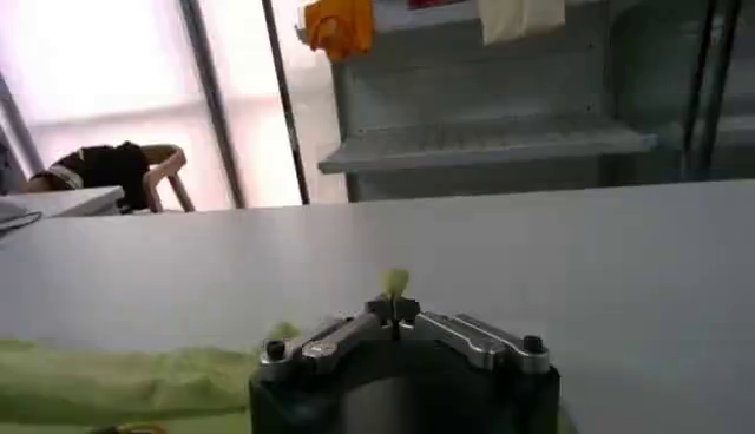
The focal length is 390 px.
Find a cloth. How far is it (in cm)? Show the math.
Pixel: (339, 18)
Edge pixels: (307, 30), (373, 30)
Apparent size = 373 - 307 = 66 px
True size ~ 18.1 cm
Depth = focal length * true size / apparent size = 390 * 18.1 / 66 = 107.0 cm
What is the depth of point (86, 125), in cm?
205.9
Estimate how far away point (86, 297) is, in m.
0.428
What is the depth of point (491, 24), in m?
0.948
